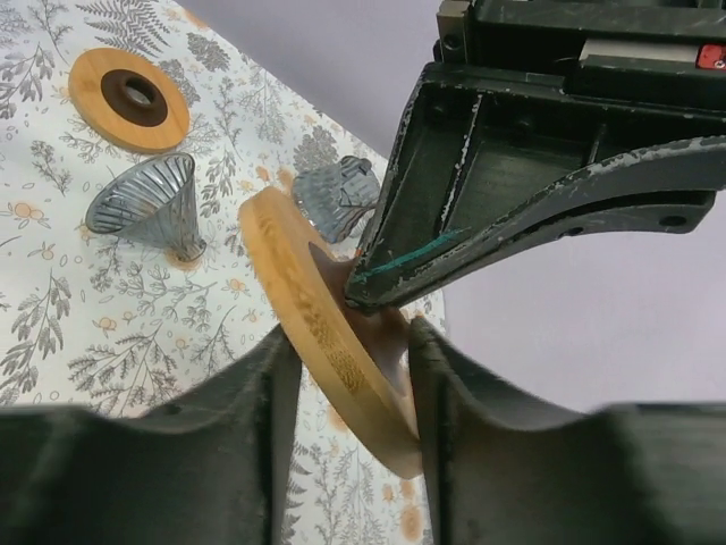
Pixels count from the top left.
(1) Distance to the surface at (180,355) exceeds distance to the surface at (276,428) by how much (cm)? Digits only.
Solution: 33.0
(2) Depth reading at the surface at (467,152) (cm)? Digits only.
Solution: 15.1
(3) Is the surface at (292,402) at less than 20 centimetres from the camera?
Solution: yep
(4) Say the depth of the surface at (69,221). I need it in cm. Digits only.
Solution: 39.5
(5) Say which is nearer to the lens: the surface at (146,350) or the surface at (26,528).
Solution: surface at (26,528)
(6) Measure the surface at (276,428) to the surface at (467,152), straight line. I need it in cm. Digits only.
Solution: 10.8
